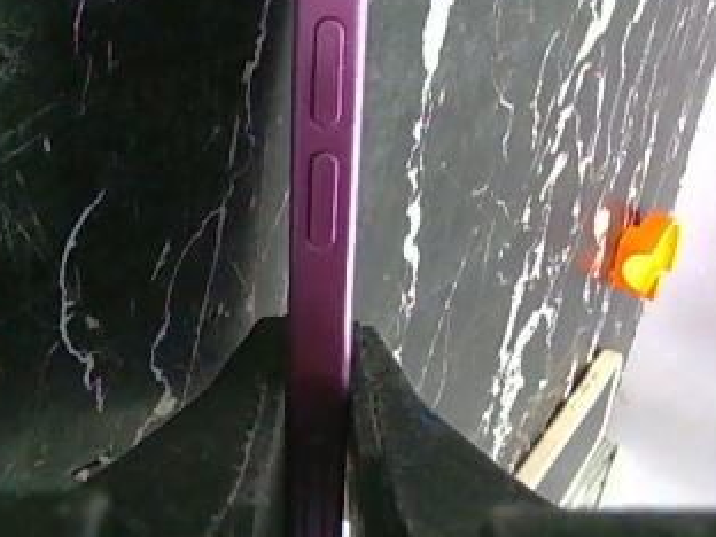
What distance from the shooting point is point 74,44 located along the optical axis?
4.64 inches

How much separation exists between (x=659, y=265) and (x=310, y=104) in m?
0.446

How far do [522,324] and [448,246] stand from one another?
112 millimetres

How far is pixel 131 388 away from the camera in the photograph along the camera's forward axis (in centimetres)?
15.7

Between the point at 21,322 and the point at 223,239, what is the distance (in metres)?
0.045

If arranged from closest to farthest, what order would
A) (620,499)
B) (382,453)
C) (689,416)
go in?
(382,453)
(689,416)
(620,499)

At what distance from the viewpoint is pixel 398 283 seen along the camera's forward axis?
243 mm

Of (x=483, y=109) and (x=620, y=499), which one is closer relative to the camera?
(x=483, y=109)

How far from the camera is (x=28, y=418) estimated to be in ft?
0.449

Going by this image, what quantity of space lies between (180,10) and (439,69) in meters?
0.097

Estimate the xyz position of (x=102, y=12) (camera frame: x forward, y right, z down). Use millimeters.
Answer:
(120, -35, -35)

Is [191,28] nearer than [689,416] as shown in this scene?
Yes

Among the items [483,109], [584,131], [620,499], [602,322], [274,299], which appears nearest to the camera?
[274,299]

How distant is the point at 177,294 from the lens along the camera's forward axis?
0.159 m

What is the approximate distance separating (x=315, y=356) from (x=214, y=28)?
6.3 cm

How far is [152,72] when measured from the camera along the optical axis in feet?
0.436

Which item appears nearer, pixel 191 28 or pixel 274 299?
pixel 191 28

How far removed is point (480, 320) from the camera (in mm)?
317

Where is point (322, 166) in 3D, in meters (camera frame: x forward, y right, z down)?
(0.095, -0.004, -0.011)

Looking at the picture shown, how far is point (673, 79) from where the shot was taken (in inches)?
17.89

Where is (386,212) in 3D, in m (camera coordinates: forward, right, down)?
(0.220, 0.007, -0.014)

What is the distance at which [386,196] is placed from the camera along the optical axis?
0.217m
